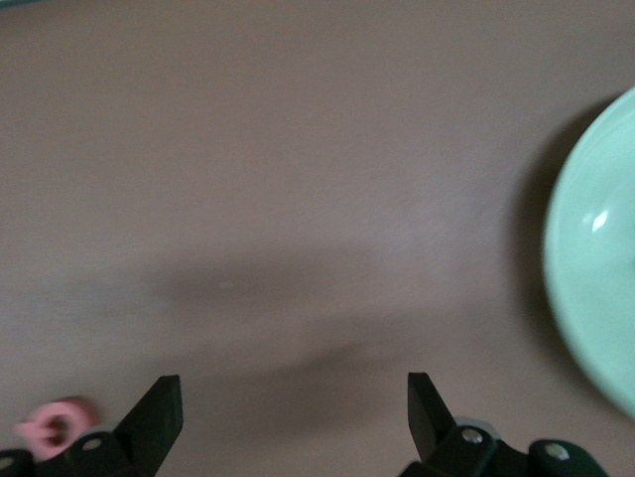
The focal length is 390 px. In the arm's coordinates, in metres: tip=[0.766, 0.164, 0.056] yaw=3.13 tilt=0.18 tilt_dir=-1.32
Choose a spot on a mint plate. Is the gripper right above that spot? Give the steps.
Mint plate: pixel (595, 259)
Spot straight below the gripper: (305, 349)
Gap right in the image: about 0.164 m
Gap up in the image: about 0.050 m
Image right, in the arm's axes = (cos(yaw), sin(yaw)) = (cos(3.13), sin(3.13)) = (-1.000, 0.012)
Image up, in the arm's axes = (-sin(yaw), cos(yaw)) = (-0.012, -1.000)
Move = gap right * image right + gap up * image up = 0.164 * (-1.000, 0.012) + 0.050 * (-0.012, -1.000) = (-0.165, -0.048) m
Goal = tip + move = (0.766, 0.164) + (-0.165, -0.048) = (0.601, 0.116) m
Distance to move = sqrt((-0.165)^2 + (-0.048)^2) = 0.172 m
Lined up (within 0.02 m)? 0.172 >= 0.02, so no
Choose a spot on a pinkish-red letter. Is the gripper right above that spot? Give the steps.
Pinkish-red letter: pixel (58, 425)
Spot straight below the gripper: (305, 349)
Gap right in the image: about -0.146 m
Gap up in the image: about -0.045 m
Image right, in the arm's axes = (cos(yaw), sin(yaw)) = (cos(3.13), sin(3.13)) = (-1.000, 0.012)
Image up, in the arm's axes = (-sin(yaw), cos(yaw)) = (-0.012, -1.000)
Move = gap right * image right + gap up * image up = -0.146 * (-1.000, 0.012) + (-0.045) * (-0.012, -1.000) = (0.147, 0.043) m
Goal = tip + move = (0.766, 0.164) + (0.147, 0.043) = (0.913, 0.207) m
Distance to move = sqrt(0.147^2 + 0.043^2) = 0.153 m
Lined up (within 0.02 m)? 0.153 >= 0.02, so no
